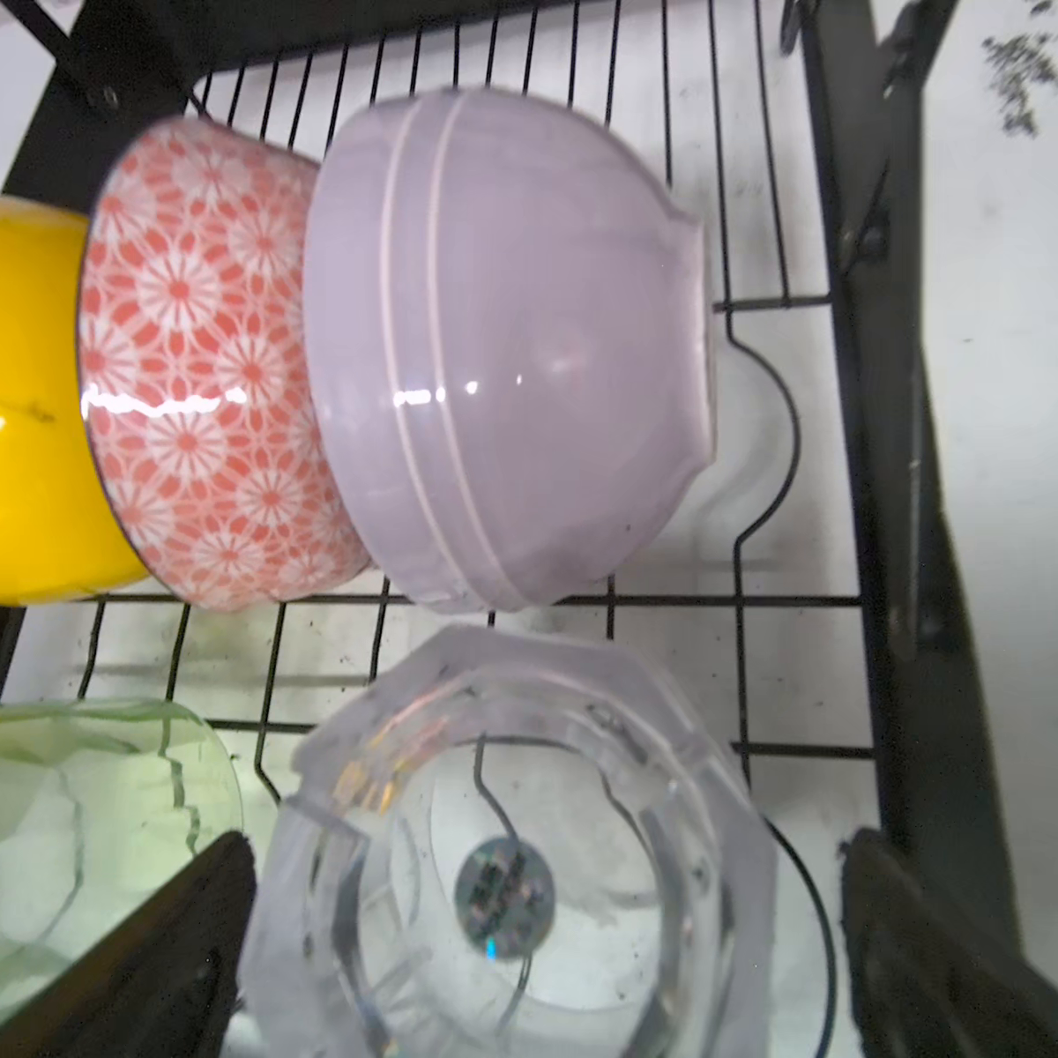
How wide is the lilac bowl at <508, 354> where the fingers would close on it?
Around 7.2 centimeters.
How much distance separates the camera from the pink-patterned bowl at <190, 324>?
Around 11.1 centimeters.
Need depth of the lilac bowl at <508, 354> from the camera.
Around 9.9 centimeters.
